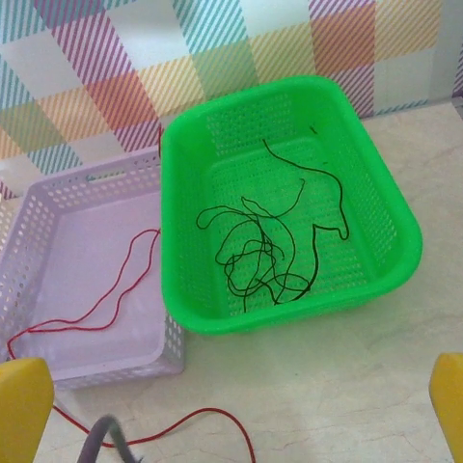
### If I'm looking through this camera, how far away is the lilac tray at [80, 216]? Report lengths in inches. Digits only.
25.6

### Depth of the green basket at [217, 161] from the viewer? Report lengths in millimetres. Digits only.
630

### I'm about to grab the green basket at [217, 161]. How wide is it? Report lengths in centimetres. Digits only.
26.3

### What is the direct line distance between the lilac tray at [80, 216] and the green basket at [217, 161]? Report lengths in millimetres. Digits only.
254

